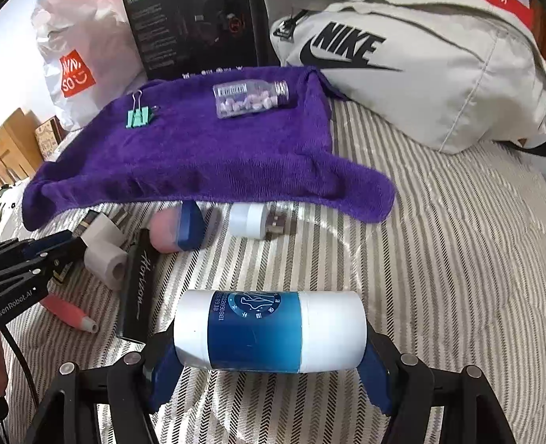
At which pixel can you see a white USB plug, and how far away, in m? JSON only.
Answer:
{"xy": [256, 221], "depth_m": 0.145}

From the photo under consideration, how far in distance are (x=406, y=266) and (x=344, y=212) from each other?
0.056m

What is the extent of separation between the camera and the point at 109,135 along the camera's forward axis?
0.284 metres

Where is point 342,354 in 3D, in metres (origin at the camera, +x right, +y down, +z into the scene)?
(0.027, 0.049, 0.079)

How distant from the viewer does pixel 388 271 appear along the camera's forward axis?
0.453 ft

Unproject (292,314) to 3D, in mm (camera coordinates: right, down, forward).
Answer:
(7, 34, 84)

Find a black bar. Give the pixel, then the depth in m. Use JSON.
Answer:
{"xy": [139, 290], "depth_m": 0.130}

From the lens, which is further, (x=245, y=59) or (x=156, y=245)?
(x=245, y=59)

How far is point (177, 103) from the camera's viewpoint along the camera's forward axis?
0.302m

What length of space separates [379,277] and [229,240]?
0.331 feet

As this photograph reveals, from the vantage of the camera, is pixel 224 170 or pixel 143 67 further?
pixel 143 67

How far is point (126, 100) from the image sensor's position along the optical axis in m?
0.301

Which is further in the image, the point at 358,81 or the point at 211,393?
the point at 358,81

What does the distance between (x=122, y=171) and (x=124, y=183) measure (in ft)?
0.038

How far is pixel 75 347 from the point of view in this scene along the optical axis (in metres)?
0.117

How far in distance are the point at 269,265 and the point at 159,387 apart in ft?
0.327

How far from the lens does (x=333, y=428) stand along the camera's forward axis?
8.6cm

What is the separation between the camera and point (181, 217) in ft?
0.503

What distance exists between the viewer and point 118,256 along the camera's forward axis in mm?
136
